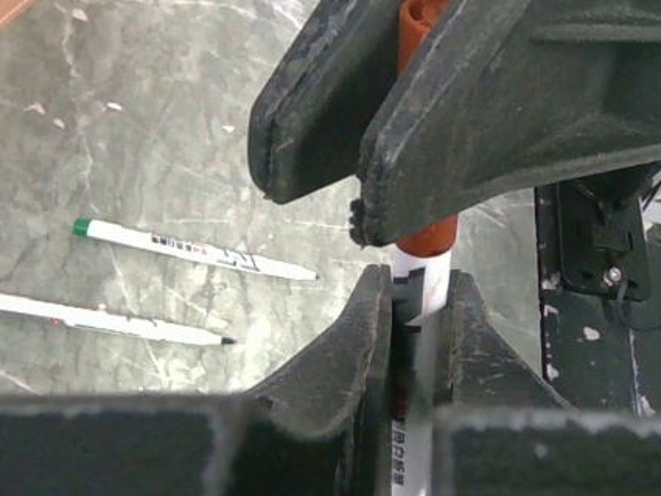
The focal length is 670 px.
For this image, determine the depth of the point at (291, 106).
1: 385 mm 2: 86 mm 3: 814 mm 4: 182 mm
2
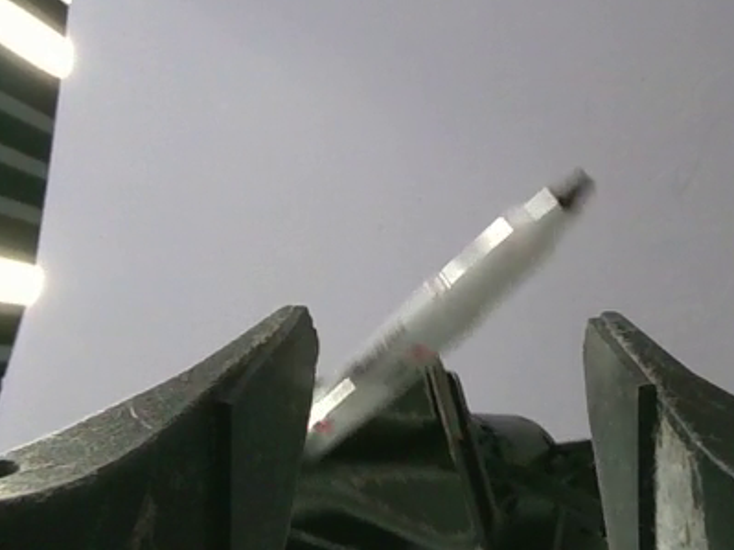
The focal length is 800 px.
For this image, determine the depth of the point at (26, 427).
1: 951 mm 2: 465 mm
1
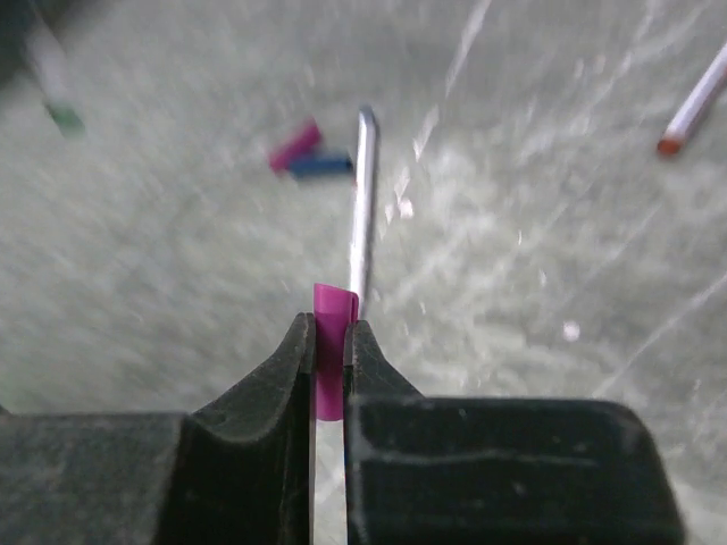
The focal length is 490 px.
For this image, determine the depth of the point at (287, 182).
1: 1016 mm 2: 579 mm 3: 330 mm 4: 188 mm
3
